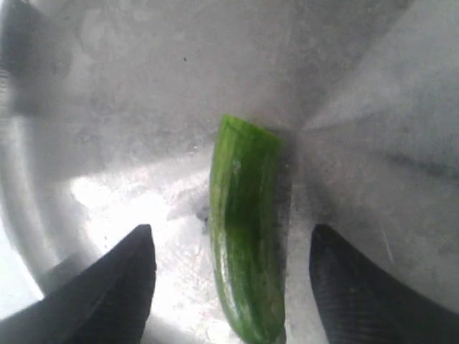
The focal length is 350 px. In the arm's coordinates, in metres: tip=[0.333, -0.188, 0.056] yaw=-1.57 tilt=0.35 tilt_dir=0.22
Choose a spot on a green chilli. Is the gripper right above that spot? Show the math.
Green chilli: pixel (247, 229)
Going straight down, the gripper lands at: (234, 247)
Gap right in the picture ≈ 0.005 m
Gap up in the picture ≈ 0.006 m
Picture right, in the arm's axes = (cos(yaw), sin(yaw)) = (cos(-1.57), sin(-1.57)) = (0.001, -1.000)
Picture up, in the arm's axes = (-sin(yaw), cos(yaw)) = (1.000, 0.001)
Move = gap right × picture right + gap up × picture up = 0.005 × (0.001, -1.000) + 0.006 × (1.000, 0.001) = (0.006, -0.005) m
New position = tip + move = (0.333, -0.188) + (0.006, -0.005) = (0.339, -0.193) m
Length of the move = √(0.006² + (-0.005)²) = 0.008 m
Lined up (within 0.02 m)? 0.008 < 0.02, so yes
